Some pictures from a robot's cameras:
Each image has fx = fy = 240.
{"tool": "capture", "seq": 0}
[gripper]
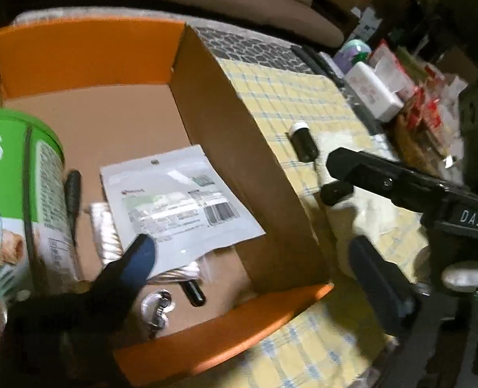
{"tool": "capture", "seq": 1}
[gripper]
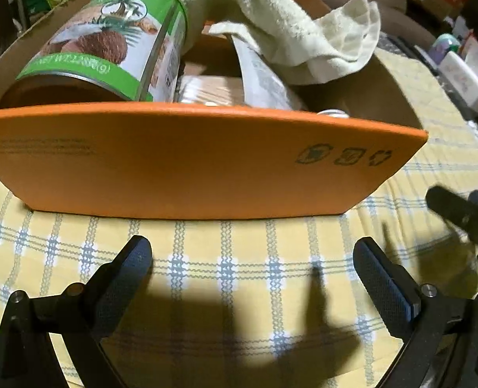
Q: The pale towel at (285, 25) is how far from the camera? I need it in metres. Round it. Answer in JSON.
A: {"estimate_m": 0.14}
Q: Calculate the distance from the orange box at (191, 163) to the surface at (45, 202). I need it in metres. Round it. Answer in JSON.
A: {"estimate_m": 0.11}
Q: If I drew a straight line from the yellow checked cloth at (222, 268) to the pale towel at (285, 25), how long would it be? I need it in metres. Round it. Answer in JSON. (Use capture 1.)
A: {"estimate_m": 0.17}
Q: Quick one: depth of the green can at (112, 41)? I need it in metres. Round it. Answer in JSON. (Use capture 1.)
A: {"estimate_m": 0.08}
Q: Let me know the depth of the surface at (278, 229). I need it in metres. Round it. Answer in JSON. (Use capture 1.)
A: {"estimate_m": 0.16}
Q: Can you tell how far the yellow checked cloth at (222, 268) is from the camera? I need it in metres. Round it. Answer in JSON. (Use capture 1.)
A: {"estimate_m": 0.14}
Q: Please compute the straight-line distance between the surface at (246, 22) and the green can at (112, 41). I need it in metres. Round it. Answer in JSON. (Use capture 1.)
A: {"estimate_m": 0.14}
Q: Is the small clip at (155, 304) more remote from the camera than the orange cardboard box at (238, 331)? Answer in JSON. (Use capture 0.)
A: {"estimate": true}
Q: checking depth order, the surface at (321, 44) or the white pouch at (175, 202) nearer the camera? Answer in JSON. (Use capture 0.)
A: {"estimate": "white pouch at (175, 202)"}
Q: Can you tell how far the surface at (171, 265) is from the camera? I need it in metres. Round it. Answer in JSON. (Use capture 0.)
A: {"estimate_m": 0.14}
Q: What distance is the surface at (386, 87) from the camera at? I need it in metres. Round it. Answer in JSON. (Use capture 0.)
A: {"estimate_m": 0.52}
